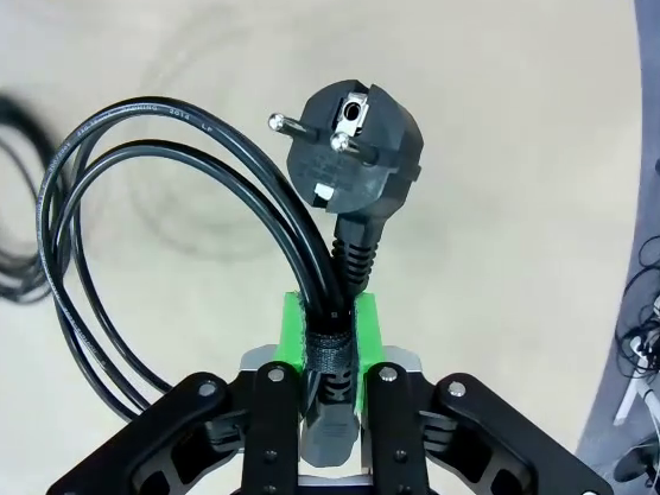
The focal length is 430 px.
Input: What's the range from the camera to the spot at pixel [90, 97]? Answer in cm. Digits only.
Output: 22.8
Input: How much further away from here is the spot at pixel [538, 230] than the spot at pixel [365, 252]? Answer in cm. Digits only.
Output: 11.9
Input: camera to the spot at pixel [4, 77] distance pls
Answer in cm. Digits only.
Output: 21.9
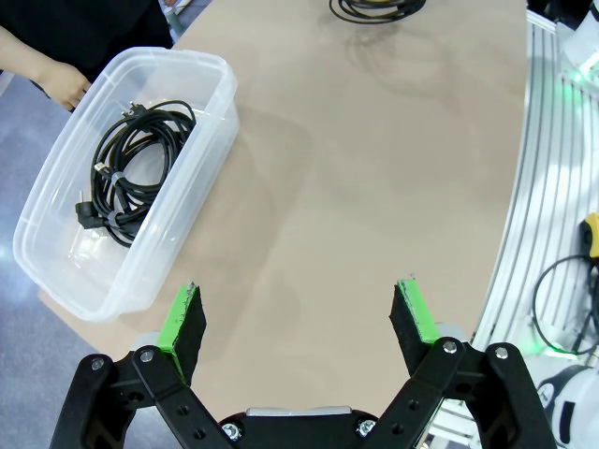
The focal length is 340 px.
Input: What's the range from the camera to the spot at pixel [343, 83]? Answer in cm. Digits only.
Output: 46.0
Input: camera to the spot at pixel [384, 229] distance pls
Answer in cm. Digits only.
Output: 40.0
